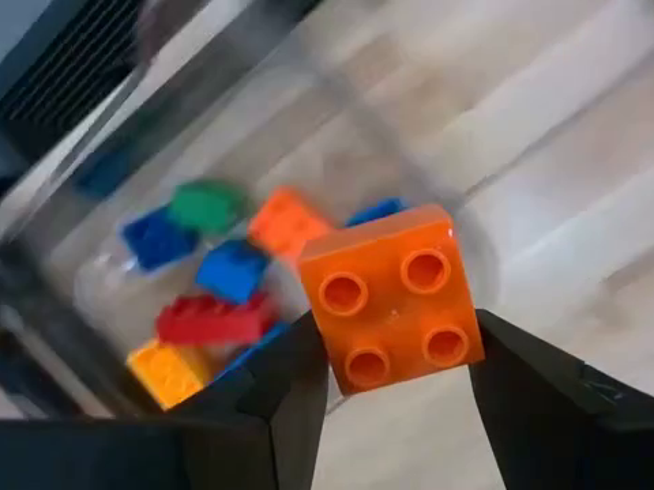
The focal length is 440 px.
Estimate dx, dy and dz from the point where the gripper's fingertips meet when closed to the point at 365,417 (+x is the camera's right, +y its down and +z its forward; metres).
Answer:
(0.009, 0.101, 0.199)

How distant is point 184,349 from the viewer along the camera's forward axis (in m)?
0.293

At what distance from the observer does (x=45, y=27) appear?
0.593m

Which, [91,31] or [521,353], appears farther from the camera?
[91,31]

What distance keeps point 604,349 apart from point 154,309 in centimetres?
30.0

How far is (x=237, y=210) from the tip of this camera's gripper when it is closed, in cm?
17.5

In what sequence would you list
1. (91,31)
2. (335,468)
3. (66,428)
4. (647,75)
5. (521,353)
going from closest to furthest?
1. (66,428)
2. (521,353)
3. (647,75)
4. (335,468)
5. (91,31)

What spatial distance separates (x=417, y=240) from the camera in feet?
0.281

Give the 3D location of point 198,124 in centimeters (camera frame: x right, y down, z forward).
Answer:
(-7.8, -7.3, 27.5)

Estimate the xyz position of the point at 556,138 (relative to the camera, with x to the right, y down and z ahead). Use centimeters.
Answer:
(13.2, -6.1, 24.3)

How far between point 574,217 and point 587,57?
0.291 feet

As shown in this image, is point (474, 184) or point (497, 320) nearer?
point (497, 320)

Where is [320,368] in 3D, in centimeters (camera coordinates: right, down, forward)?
(-0.1, 2.6, 9.1)

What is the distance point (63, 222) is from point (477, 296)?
0.899ft

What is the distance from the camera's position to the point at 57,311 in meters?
0.314

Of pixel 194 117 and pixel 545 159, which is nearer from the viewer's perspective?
pixel 545 159

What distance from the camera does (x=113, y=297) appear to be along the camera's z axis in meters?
0.314

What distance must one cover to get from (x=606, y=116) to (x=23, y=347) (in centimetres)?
40.1

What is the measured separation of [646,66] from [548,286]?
0.440ft

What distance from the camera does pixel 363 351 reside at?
88mm

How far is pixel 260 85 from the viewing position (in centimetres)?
26.3

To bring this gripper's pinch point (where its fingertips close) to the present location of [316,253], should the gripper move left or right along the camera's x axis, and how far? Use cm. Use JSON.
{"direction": "left", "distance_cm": 2.0}

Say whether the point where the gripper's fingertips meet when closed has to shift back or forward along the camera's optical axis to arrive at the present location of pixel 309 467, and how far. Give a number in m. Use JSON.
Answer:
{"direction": "back", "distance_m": 0.022}

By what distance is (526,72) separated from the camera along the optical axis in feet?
0.780

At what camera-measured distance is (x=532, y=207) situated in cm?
25.5

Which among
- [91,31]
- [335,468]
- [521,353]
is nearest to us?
[521,353]

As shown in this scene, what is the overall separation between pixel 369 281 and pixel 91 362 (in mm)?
291
